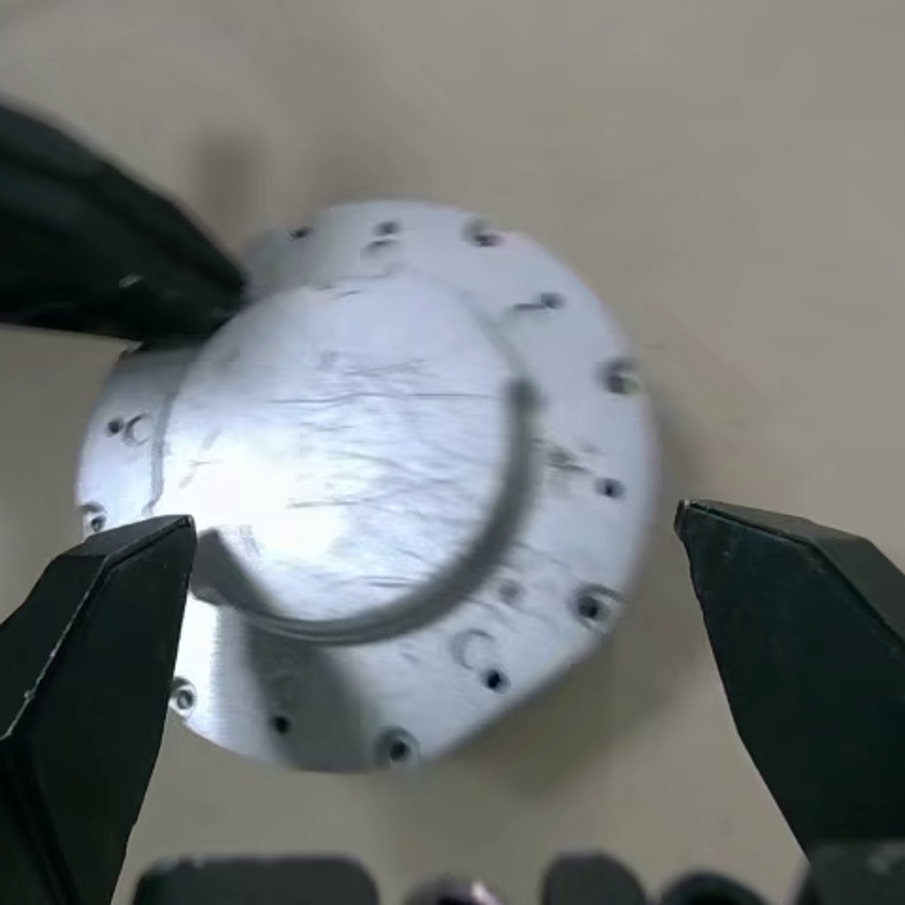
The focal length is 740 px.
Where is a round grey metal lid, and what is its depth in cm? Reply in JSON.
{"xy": [404, 451], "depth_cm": 10.6}
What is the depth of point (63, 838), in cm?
6.1
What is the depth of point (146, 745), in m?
0.079
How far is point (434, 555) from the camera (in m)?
0.102
